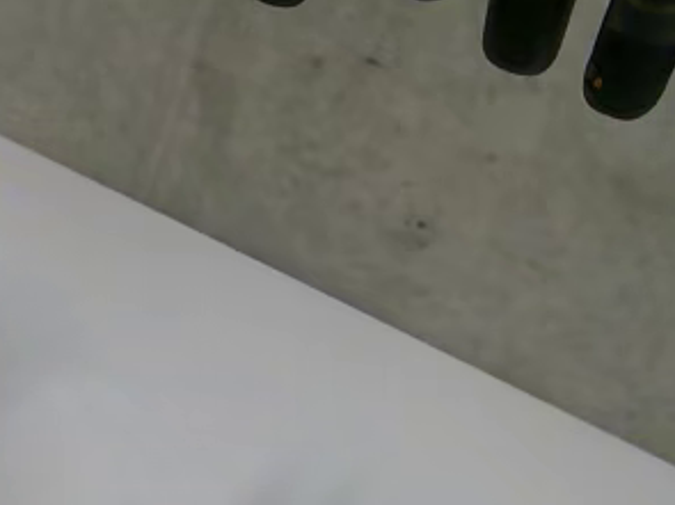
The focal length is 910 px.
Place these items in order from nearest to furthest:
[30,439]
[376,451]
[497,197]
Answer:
[30,439], [376,451], [497,197]

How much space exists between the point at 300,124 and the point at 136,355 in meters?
0.232

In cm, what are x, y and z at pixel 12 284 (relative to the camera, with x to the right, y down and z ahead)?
(-19.5, 1.9, 52.6)

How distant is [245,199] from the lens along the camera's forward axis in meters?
0.682

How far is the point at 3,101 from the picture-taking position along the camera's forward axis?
725 mm

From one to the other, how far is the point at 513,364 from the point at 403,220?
0.420 ft

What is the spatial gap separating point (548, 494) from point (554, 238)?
0.581ft

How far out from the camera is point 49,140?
0.718 meters

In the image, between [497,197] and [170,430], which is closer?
[170,430]

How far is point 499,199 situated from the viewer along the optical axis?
629mm

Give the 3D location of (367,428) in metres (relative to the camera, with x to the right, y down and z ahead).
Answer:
(0.017, 0.104, 0.530)

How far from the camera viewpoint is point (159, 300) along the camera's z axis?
0.570 m

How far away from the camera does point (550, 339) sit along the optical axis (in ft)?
2.095

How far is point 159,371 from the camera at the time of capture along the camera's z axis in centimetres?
49.8

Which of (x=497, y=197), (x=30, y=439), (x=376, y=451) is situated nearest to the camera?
(x=30, y=439)

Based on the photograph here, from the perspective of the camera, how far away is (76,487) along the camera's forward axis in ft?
1.292

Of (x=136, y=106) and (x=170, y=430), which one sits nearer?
(x=170, y=430)

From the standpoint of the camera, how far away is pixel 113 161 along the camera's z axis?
0.707 meters

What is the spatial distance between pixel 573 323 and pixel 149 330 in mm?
290

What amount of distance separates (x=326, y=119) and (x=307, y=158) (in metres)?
0.031

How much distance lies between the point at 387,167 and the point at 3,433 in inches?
13.32

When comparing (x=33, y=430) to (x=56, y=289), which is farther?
(x=56, y=289)

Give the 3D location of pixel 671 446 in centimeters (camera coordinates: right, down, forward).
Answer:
(22.6, 13.3, 63.0)
